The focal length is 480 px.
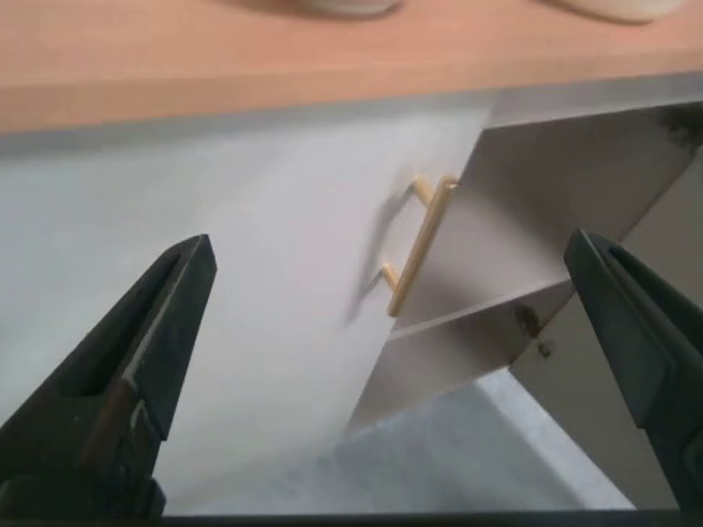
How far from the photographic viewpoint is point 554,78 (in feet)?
0.84

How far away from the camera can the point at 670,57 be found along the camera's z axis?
0.30 metres

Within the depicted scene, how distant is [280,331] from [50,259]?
0.19 m

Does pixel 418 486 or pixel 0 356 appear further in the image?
pixel 418 486

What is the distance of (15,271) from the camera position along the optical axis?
20.8 centimetres

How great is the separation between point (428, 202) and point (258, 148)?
14.3cm

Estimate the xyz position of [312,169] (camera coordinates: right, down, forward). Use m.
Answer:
(-0.020, -0.049, 0.247)

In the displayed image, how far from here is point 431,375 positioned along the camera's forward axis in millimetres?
874

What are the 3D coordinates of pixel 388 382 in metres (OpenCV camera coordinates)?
(0.066, 0.212, 0.845)

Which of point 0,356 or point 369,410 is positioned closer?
point 0,356

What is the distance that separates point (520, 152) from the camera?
2.609ft

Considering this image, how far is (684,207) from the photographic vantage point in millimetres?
578

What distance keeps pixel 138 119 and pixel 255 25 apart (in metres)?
0.06

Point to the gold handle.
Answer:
[416, 264]

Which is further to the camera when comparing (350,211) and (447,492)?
(447,492)

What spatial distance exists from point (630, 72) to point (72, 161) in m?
0.30

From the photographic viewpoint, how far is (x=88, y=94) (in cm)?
15.1

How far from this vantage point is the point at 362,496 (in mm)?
834
